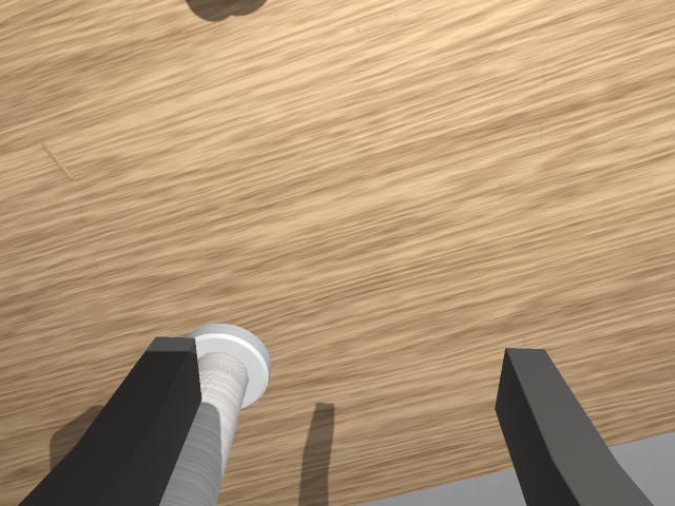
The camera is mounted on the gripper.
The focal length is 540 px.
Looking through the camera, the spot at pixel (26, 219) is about 0.469 metres away.
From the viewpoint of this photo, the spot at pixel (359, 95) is 0.420 metres away.
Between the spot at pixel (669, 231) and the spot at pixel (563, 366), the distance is 0.157 metres.
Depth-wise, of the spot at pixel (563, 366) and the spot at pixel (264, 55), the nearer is the spot at pixel (264, 55).
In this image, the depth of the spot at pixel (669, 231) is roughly 0.460 metres.
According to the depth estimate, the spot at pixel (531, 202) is 0.453 metres from the camera.
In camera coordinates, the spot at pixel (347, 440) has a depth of 0.562 metres.
